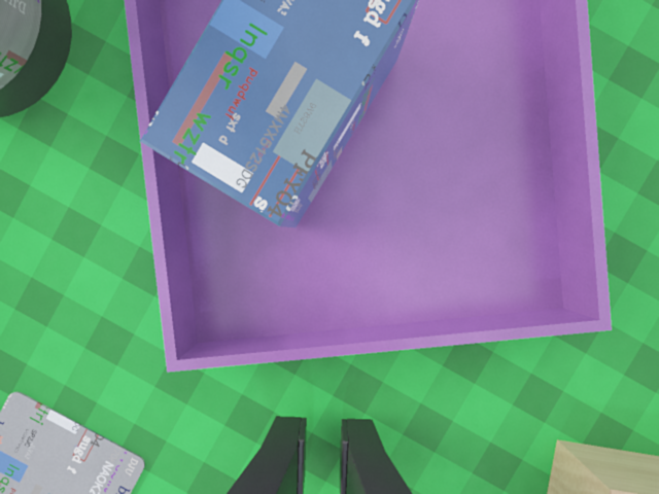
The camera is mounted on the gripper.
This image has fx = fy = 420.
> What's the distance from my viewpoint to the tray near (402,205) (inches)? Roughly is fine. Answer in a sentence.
That's 6 in.
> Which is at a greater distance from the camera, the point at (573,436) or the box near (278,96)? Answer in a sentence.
The point at (573,436) is more distant.
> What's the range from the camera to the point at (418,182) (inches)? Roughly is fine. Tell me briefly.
About 6 in.
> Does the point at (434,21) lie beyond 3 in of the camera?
Yes
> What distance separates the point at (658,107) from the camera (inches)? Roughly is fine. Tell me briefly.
Depth: 6 in.
